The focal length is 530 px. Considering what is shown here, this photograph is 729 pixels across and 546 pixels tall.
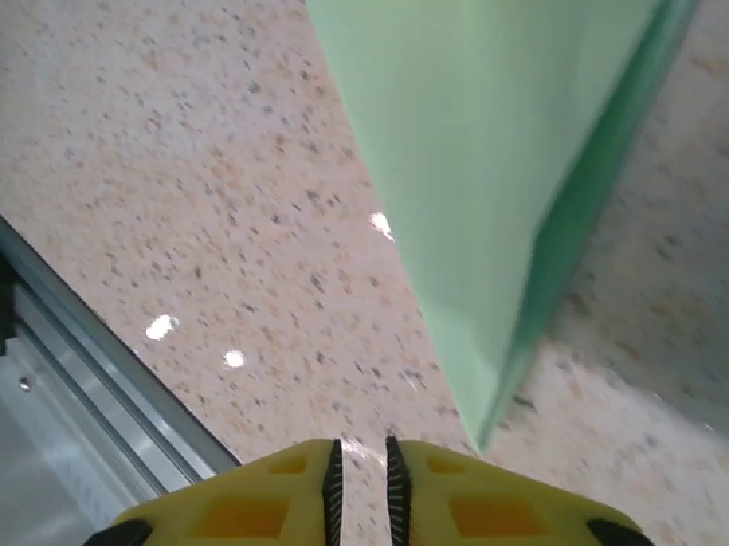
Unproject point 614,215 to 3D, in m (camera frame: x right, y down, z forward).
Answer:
(0.050, -0.012, 0.105)

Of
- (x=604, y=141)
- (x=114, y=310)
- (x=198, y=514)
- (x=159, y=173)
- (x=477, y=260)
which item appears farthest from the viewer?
(x=114, y=310)

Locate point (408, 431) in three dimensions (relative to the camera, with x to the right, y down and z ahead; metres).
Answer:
(0.013, 0.045, 0.150)

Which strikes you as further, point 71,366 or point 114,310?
point 71,366

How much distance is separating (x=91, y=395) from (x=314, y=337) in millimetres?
177

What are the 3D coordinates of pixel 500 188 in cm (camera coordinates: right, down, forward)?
(3.0, -1.9, 11.8)

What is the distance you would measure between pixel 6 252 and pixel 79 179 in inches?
4.71

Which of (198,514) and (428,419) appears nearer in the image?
(198,514)

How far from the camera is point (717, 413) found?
0.335 ft

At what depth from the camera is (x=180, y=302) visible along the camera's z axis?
206 mm

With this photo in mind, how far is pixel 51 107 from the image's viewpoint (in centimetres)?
23.6

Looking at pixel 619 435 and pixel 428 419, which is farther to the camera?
pixel 428 419

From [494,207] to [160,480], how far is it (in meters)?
0.216

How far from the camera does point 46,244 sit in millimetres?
272

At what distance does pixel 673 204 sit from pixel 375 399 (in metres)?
0.093

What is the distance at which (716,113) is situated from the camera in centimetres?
9.2

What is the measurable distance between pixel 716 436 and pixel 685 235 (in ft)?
0.133

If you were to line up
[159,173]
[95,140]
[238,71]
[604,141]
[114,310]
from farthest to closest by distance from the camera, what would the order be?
[114,310] → [95,140] → [159,173] → [238,71] → [604,141]

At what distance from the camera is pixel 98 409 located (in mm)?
276

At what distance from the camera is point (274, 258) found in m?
0.168

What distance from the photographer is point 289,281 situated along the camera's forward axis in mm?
166

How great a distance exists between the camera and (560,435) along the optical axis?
12.3cm

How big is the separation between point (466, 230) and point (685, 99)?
50 millimetres
